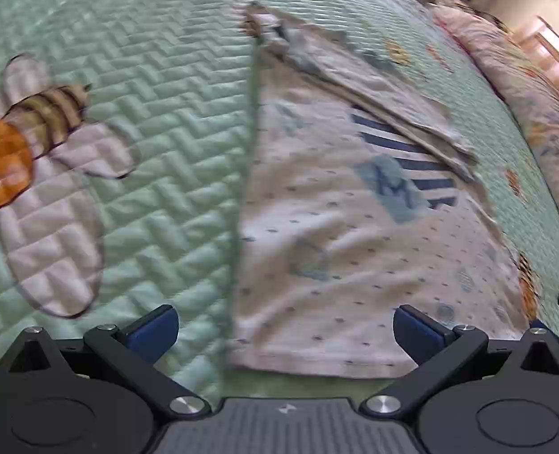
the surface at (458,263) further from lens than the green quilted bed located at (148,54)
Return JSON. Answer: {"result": true}
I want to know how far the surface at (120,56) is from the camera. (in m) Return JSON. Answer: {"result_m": 0.22}
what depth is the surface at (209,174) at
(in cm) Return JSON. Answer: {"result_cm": 20}
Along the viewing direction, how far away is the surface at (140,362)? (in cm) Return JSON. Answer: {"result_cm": 8}
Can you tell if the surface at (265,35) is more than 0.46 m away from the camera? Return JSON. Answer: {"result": false}
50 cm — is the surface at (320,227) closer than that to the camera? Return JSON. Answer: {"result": true}
